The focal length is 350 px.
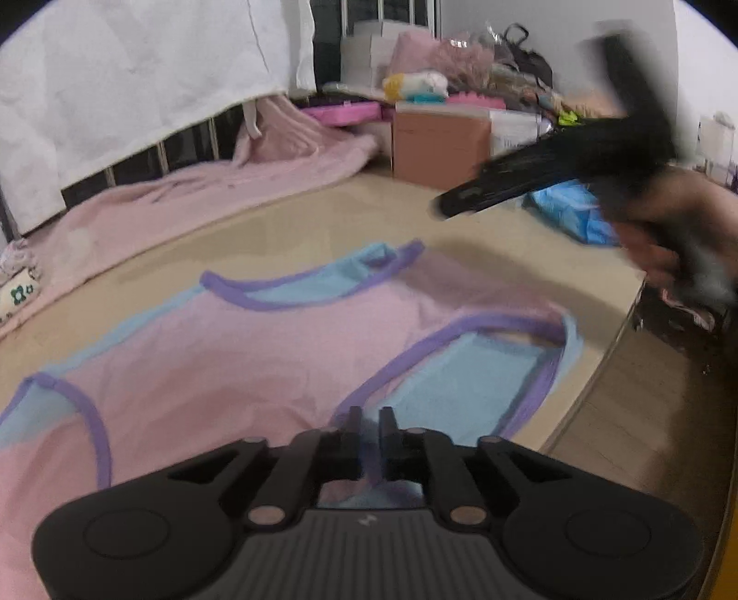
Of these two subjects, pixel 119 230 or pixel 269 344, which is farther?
pixel 119 230

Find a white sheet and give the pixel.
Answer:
[129, 83]

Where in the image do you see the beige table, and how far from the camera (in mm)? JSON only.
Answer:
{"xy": [323, 226], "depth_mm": 423}

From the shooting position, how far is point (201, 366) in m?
0.23

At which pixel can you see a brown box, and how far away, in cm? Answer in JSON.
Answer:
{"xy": [438, 143], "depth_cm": 48.6}

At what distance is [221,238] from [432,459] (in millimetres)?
428

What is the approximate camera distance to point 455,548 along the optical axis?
51 millimetres

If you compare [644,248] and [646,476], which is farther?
[646,476]

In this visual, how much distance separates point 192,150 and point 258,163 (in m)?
0.18

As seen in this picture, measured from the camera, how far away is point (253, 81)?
1.827 ft

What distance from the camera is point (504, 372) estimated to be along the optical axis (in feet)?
0.69

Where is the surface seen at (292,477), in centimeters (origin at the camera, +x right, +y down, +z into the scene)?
(-1.8, 3.3, 7.4)

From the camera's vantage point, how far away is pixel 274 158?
27.90 inches

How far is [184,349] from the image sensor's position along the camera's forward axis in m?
0.25

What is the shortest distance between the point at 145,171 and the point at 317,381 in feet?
2.48

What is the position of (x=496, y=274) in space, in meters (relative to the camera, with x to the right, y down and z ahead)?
(0.124, -0.058, 0.315)

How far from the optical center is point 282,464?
3.16 inches

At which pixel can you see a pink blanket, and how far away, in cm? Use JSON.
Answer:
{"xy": [194, 194], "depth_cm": 57.4}

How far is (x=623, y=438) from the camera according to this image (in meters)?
0.85

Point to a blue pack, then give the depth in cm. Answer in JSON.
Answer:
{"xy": [572, 213], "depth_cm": 37.6}

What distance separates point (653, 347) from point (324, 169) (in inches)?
58.83

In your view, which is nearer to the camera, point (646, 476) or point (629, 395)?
point (646, 476)
